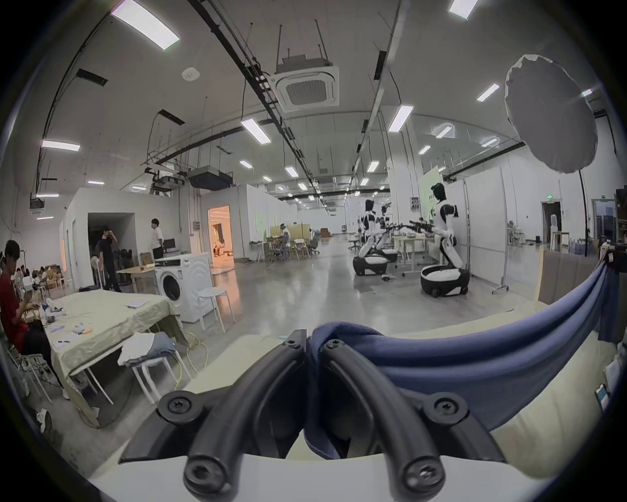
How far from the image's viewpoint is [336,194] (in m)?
7.918

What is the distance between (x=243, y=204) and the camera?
685.3 cm

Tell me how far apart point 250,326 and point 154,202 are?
21.307 feet

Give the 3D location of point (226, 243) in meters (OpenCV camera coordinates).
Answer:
(-3.789, -0.354, 7.526)

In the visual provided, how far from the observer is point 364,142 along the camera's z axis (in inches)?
248.29

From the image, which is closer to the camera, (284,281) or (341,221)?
(284,281)

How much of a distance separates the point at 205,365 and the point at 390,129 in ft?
18.534

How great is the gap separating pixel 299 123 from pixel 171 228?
6.398 metres

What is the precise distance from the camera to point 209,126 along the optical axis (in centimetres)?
474.3

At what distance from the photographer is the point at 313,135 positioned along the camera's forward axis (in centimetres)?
672.0

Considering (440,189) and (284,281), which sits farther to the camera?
(284,281)

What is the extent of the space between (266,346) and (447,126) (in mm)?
9318

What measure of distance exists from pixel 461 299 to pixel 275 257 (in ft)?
20.868

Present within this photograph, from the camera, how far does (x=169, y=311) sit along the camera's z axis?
4.044 feet

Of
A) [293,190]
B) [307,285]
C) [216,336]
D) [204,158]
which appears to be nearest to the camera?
[216,336]

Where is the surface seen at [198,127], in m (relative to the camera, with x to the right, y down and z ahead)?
(-4.000, -4.305, 4.666)

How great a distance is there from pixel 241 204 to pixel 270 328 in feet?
20.160

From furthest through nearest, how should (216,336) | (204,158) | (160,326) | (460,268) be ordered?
(204,158), (460,268), (216,336), (160,326)

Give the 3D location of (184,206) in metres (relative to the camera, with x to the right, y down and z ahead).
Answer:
(-5.174, -1.815, 6.123)

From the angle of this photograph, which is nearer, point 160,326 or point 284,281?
point 160,326

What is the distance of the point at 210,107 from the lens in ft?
12.741

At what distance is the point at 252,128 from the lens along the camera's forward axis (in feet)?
11.204

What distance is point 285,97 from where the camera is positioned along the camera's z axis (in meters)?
2.361
